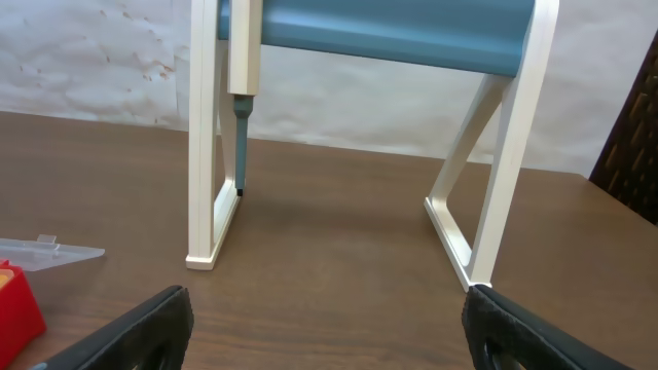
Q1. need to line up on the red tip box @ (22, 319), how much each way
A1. 0.216 m left, 0.119 m down

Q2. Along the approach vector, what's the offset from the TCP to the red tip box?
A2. 0.086 m

